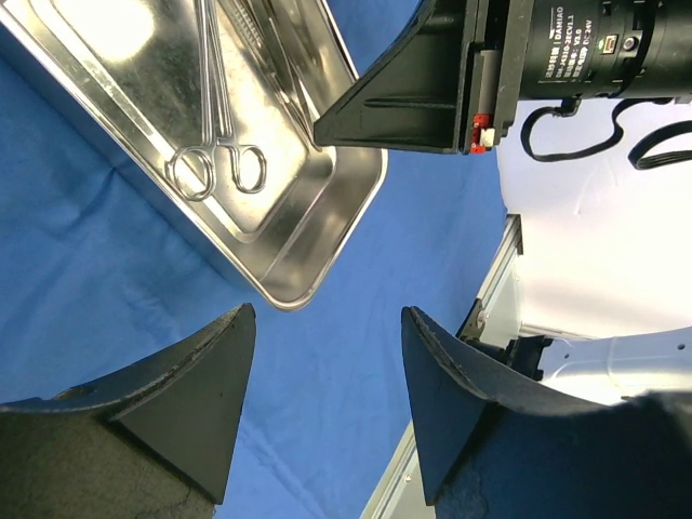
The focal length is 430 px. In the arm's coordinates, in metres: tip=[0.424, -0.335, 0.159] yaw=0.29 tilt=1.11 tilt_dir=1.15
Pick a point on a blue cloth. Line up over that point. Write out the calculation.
Blue cloth: pixel (104, 285)
Spot straight below the gripper: (141, 273)
Error right in the picture ~ -0.020 m
Error up in the picture ~ -0.004 m
Picture right, in the arm's axes = (cos(yaw), sin(yaw)) = (cos(0.29), sin(0.29)) = (0.958, 0.286)
Picture up, in the arm's axes = (-sin(yaw), cos(yaw)) = (-0.286, 0.958)
Move = error right * picture right + error up * picture up = -0.020 * (0.958, 0.286) + (-0.004) * (-0.286, 0.958) = (-0.018, -0.010) m
Goal = tip + move = (0.424, -0.335) + (-0.018, -0.010) = (0.406, -0.345) m
Length of the move = sqrt((-0.018)**2 + (-0.010)**2) = 0.021 m
Already lined up (within 0.02 m)? 0.021 >= 0.02, so no
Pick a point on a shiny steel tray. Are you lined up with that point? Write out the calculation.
Shiny steel tray: pixel (123, 56)
Spot straight below the gripper: (141, 273)
Error right in the picture ~ -0.005 m
Error up in the picture ~ 0.110 m
Picture right, in the arm's axes = (cos(yaw), sin(yaw)) = (cos(0.29), sin(0.29)) = (0.958, 0.286)
Picture up, in the arm's axes = (-sin(yaw), cos(yaw)) = (-0.286, 0.958)
Move = error right * picture right + error up * picture up = -0.005 * (0.958, 0.286) + 0.110 * (-0.286, 0.958) = (-0.036, 0.104) m
Goal = tip + move = (0.424, -0.335) + (-0.036, 0.104) = (0.388, -0.231) m
Length of the move = sqrt((-0.036)**2 + 0.104**2) = 0.110 m
Lined up (within 0.02 m)? 0.110 >= 0.02, so no
